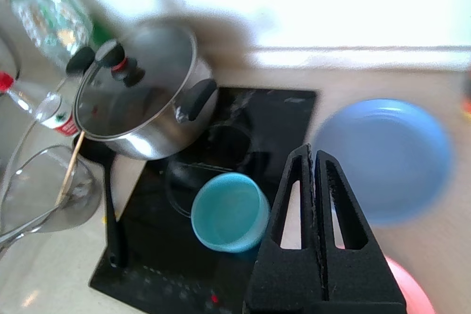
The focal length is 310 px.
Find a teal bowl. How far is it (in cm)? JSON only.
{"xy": [229, 211], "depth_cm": 48.7}
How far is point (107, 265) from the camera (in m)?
0.518
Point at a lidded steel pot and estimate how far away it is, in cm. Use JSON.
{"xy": [138, 95], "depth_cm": 50.9}
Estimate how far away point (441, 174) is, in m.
0.410
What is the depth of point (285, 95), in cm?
56.0
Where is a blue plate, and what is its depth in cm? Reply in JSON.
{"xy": [392, 158], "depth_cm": 45.8}
